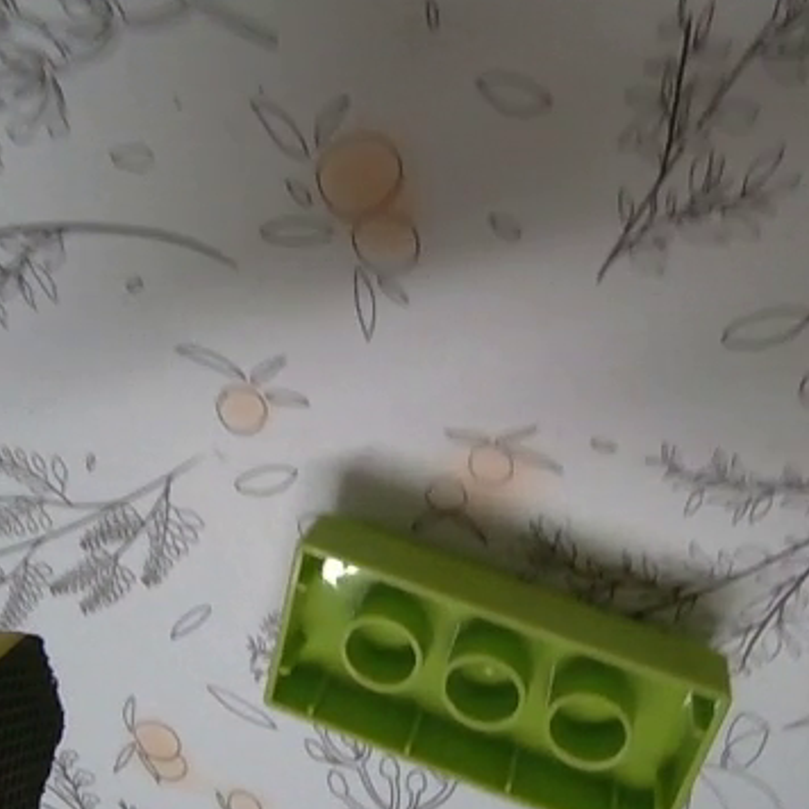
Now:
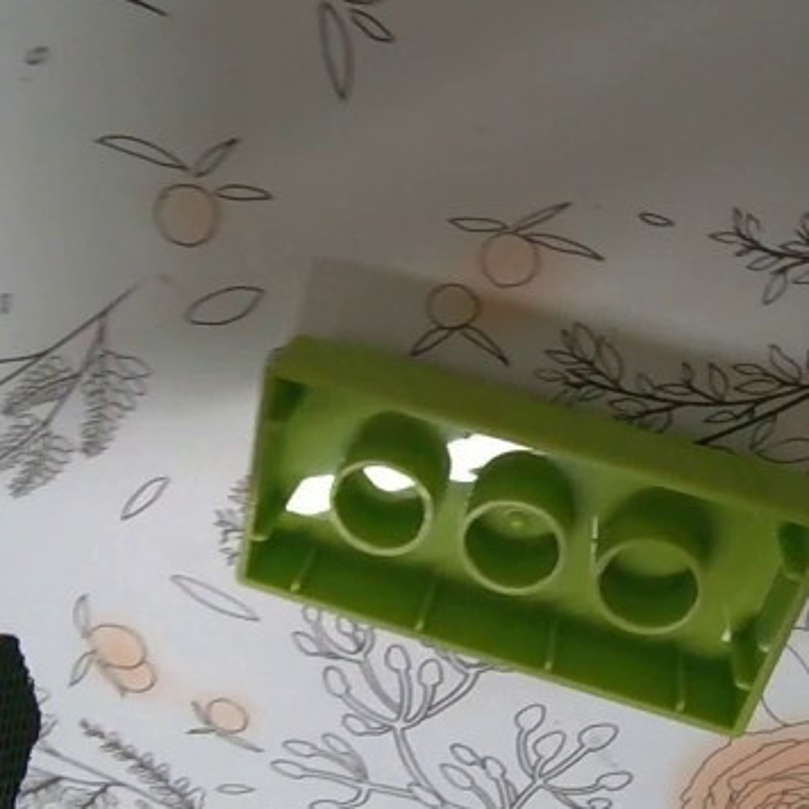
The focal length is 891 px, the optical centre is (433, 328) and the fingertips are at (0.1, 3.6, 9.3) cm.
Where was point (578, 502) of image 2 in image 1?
[535, 662]
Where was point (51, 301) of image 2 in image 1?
[127, 463]
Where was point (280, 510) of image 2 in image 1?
[301, 648]
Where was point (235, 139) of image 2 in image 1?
[283, 358]
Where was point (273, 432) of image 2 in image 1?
[300, 591]
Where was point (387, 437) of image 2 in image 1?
[388, 601]
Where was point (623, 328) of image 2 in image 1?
[577, 522]
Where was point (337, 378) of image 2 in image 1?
[352, 555]
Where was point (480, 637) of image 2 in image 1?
[455, 760]
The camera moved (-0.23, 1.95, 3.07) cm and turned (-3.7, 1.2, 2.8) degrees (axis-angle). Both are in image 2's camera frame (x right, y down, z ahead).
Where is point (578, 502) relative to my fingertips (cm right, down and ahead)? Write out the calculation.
Same point in image 1: (535, 662)
Lens distortion: small
Corrected for the turn = (535, 662) rotated by (3.7, -1.2, -2.8) degrees = (529, 592)
Shift in y = 592 - 502 = 90 px
Pixels from centre = 592 - 328 = 264 px
Depth = (focal length · move down - pixels from centre · move ahead) / shift = (891 · 1.95 - 264 · 3.07) / 90 = (1737.45 - 810.48) / 90 = 926.97 / 90 = 10.3 cm
Right of the camera = (x - centre x) · depth / focal length = (578 - 433) · 10.3 / 891 = 1.7 cm
Down from the camera = (y - centre y) · depth / focal length = (502 - 328) · 10.3 / 891 = 2.0 cm
From the fingertips = (right, down, depth) - fingertips = (1.7, 2.0, 10.3) - (0.1, 3.6, 9.3) = (1.6, -1.6, 1.0) cm
Would closing now pinch that exact spot? no
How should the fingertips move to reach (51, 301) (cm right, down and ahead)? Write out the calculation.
Same point in image 1: (127, 463)
Lens distortion: small
Corrected for the turn = (127, 463) rotated by (3.7, -1.2, -2.8) degrees = (114, 421)
Shift in y = 421 - 301 = 120 px
Pixels from centre = 421 - 328 = 93 px
Depth = (focal length · move down - pixels from centre · move ahead) / shift = (891 · 1.95 - 93 · 3.07) / 120 = (1737.45 - 285.51) / 120 = 1451.94 / 120 = 12.1 cm
Right of the camera = (x - centre x) · depth / focal length = (51 - 433) · 12.1 / 891 = -5.2 cm
Down from the camera = (y - centre y) · depth / focal length = (301 - 328) · 12.1 / 891 = -0.4 cm
From the fingertips = (right, down, depth) - fingertips = (-5.2, -0.4, 12.1) - (0.1, 3.6, 9.3) = (-5.3, -4.0, 2.8) cm
Would closing now pinch that exact spot? no
